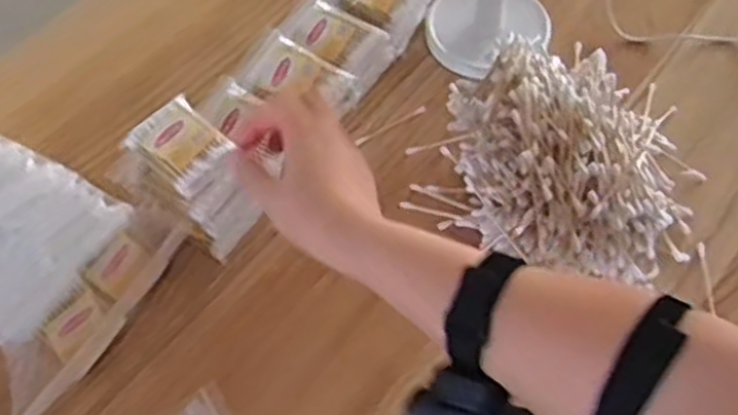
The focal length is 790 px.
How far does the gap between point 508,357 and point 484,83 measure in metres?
0.284

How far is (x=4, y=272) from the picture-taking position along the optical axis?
0.541m

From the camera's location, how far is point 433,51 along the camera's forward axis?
2.369ft

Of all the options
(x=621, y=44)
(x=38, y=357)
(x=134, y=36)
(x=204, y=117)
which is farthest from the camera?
(x=134, y=36)

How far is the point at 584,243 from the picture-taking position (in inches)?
21.99

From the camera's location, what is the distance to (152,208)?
0.615 meters

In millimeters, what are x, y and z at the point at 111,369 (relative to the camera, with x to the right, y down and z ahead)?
(-183, 115, 576)

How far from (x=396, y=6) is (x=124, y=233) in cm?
30.3

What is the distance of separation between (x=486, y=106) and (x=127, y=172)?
27.5 cm

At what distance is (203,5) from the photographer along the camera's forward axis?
795mm

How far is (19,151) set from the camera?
0.591 meters

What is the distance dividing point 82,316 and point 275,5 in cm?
36.4

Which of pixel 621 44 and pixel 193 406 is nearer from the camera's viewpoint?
pixel 193 406

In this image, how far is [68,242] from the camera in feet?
1.794

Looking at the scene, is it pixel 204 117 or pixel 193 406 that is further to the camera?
pixel 204 117

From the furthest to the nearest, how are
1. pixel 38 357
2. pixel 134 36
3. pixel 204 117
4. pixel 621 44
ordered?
pixel 134 36 → pixel 621 44 → pixel 204 117 → pixel 38 357

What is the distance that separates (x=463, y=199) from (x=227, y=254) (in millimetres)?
188

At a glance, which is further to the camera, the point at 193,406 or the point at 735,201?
the point at 735,201

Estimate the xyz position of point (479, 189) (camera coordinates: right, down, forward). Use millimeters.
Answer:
(86, -14, 604)

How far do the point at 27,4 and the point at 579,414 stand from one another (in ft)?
4.625

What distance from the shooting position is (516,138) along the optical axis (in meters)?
0.571

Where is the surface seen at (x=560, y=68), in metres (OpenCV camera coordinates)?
(0.157, -0.114, 0.632)

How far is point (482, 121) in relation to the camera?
23.09 inches
